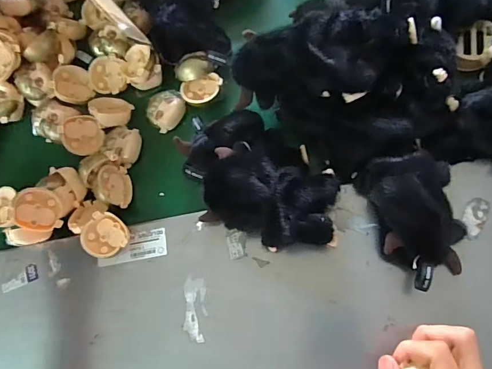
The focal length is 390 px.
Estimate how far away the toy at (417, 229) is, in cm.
37.3
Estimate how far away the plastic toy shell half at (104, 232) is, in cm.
42.1
